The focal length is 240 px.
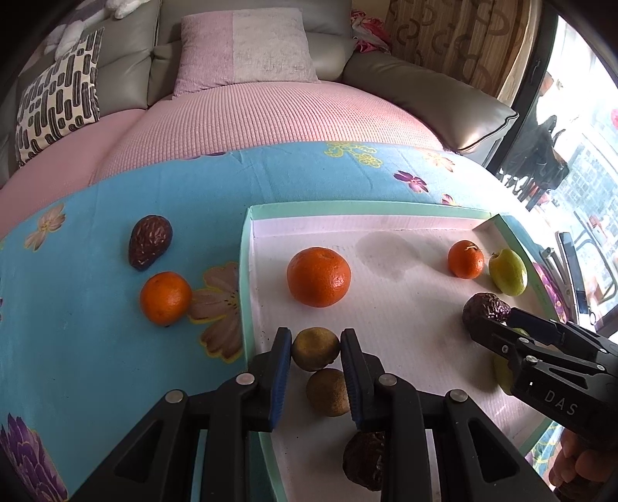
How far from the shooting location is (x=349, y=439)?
109 mm

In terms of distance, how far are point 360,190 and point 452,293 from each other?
137mm

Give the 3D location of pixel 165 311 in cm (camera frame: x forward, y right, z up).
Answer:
(12.0, -8.7, -2.3)

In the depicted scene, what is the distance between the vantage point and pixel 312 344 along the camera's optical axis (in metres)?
0.111

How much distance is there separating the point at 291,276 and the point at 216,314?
0.189 feet

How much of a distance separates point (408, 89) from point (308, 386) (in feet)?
2.451

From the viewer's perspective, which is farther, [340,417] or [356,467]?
[340,417]

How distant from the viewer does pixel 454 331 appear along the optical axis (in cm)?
15.7

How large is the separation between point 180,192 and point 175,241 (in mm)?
66

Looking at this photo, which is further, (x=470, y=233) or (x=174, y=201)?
(x=470, y=233)

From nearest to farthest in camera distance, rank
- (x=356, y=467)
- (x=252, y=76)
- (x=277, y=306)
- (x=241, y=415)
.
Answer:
(x=241, y=415) < (x=356, y=467) < (x=277, y=306) < (x=252, y=76)

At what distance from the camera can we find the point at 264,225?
0.172 metres

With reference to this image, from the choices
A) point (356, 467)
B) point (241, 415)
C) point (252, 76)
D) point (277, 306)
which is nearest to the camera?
point (241, 415)

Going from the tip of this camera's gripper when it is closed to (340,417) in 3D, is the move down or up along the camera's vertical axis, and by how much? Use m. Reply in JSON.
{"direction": "down", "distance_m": 0.048}

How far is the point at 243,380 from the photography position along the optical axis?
0.247 feet

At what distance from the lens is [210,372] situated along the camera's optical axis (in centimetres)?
12.3

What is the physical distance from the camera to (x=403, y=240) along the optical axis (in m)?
0.203

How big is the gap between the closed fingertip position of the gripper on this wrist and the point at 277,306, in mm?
33

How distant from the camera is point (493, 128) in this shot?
390 mm

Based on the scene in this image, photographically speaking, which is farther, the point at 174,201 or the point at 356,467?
the point at 174,201

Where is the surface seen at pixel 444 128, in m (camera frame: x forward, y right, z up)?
(0.434, 0.320, 0.352)

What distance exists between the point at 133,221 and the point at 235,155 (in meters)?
0.141

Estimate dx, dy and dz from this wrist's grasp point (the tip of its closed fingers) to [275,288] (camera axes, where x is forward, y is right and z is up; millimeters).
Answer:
(27, -25, 24)

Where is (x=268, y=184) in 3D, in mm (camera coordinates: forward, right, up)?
(221, -44, 87)

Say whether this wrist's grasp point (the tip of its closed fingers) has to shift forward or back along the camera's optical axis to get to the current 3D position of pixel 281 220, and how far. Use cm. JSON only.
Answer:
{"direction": "forward", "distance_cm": 4.2}

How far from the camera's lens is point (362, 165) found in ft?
0.884

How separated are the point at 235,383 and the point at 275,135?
35.0 centimetres
